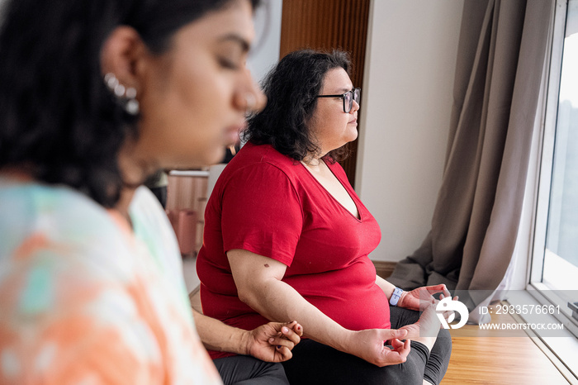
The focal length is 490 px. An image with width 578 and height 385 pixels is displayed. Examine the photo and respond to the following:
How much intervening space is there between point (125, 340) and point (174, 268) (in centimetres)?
22

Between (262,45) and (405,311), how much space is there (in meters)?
1.30

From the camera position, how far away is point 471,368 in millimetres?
2160

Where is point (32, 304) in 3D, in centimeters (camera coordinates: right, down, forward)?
(-18, 8, 34)

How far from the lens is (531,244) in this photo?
9.84 feet

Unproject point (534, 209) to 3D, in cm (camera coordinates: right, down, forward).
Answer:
(148, 10, 294)

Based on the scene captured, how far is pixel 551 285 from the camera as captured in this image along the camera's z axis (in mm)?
2842

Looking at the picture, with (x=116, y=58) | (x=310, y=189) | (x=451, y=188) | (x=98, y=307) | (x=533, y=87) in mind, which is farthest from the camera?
(x=451, y=188)

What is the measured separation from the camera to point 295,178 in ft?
4.50

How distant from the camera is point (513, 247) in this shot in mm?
2783

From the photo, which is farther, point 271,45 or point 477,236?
point 271,45

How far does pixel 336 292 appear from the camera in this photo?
138cm

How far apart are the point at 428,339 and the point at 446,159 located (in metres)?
2.19

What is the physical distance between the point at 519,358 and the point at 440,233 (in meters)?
1.16

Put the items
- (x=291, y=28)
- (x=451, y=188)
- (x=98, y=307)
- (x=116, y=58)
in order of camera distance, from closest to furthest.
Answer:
(x=98, y=307) < (x=116, y=58) < (x=451, y=188) < (x=291, y=28)

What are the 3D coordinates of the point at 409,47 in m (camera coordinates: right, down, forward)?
(0.85, -1.03, 3.48)

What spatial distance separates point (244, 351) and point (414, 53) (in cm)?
287

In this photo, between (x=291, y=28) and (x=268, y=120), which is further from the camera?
(x=291, y=28)

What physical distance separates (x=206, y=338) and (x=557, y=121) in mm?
2544

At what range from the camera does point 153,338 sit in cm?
40

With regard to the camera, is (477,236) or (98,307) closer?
(98,307)

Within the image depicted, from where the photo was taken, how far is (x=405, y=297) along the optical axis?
1673 millimetres

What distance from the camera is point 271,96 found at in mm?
1574
